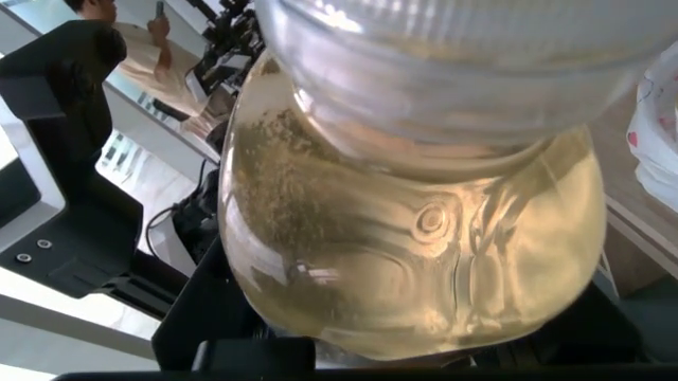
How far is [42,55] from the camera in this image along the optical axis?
0.175 metres

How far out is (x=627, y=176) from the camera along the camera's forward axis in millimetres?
504

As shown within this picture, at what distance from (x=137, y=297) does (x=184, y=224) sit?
40.5 cm

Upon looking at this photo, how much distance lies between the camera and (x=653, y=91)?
49.0cm

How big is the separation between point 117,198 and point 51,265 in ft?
0.217

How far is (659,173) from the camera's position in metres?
0.418

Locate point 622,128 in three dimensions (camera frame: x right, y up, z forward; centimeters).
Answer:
(45.6, 9.6, 55.2)

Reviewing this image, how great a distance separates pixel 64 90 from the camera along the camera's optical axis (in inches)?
6.96

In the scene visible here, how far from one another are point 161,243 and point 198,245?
0.071m

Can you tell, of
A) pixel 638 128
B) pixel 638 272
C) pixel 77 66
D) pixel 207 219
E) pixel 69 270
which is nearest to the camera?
pixel 77 66

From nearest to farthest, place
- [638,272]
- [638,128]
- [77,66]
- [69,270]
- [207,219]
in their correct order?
[77,66]
[69,270]
[638,128]
[207,219]
[638,272]

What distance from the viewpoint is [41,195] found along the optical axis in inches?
8.78

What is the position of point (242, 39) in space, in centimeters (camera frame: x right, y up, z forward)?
(-47.3, 73.1, 169.5)

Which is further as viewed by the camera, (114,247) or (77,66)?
(114,247)

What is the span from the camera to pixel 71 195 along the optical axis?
0.226 metres

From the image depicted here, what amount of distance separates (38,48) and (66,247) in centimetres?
13.9

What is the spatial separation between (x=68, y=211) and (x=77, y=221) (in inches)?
0.45

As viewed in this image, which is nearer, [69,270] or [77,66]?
[77,66]

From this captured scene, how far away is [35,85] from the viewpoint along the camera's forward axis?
16.6 centimetres

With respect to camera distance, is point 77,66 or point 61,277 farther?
point 61,277

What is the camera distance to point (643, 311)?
36.55 inches

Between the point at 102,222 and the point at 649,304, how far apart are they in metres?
1.254

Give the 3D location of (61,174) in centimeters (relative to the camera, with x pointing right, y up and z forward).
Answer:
(-17.3, 0.9, 21.4)
